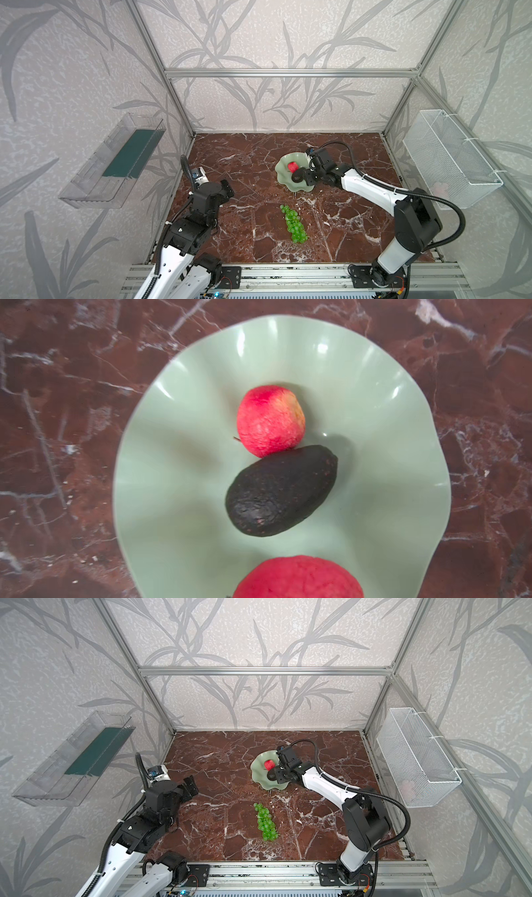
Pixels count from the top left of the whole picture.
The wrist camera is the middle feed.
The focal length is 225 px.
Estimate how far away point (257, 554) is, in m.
0.198
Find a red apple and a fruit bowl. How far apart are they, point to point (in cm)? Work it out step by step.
Red apple: at (270, 421), depth ≈ 16.7 cm
Fruit bowl: at (176, 474), depth ≈ 18.1 cm
Gap in the image plane ≈ 8.6 cm
Depth gap = 18.1 − 16.7 = 1.4 cm
Total distance = √(gap in the image plane² + depth gap²) = √(8.6² + 1.4²) = 8.7 cm
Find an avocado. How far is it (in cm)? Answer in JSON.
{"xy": [281, 491], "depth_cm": 15.6}
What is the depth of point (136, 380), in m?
0.242
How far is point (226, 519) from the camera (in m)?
0.202
